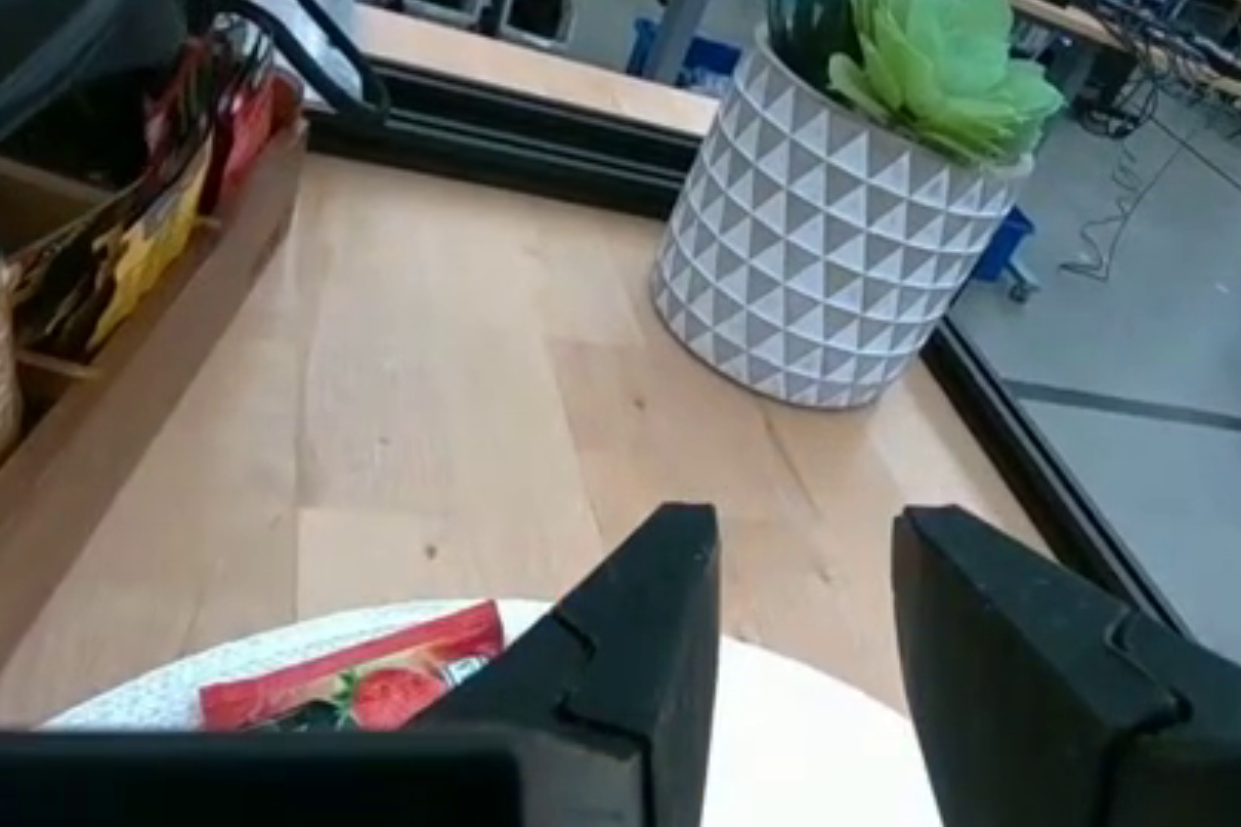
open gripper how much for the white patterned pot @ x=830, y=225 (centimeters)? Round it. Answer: 12cm
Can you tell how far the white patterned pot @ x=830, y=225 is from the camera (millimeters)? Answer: 376mm
